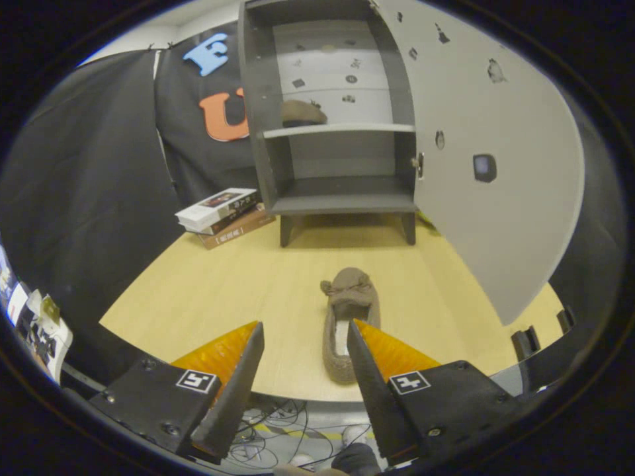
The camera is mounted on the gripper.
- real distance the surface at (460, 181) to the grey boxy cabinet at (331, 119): 50.1 cm
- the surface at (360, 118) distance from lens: 56.9 cm
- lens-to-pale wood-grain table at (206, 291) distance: 42.2 cm
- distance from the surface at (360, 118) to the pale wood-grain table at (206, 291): 71.6 cm
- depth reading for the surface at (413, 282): 40.0 cm
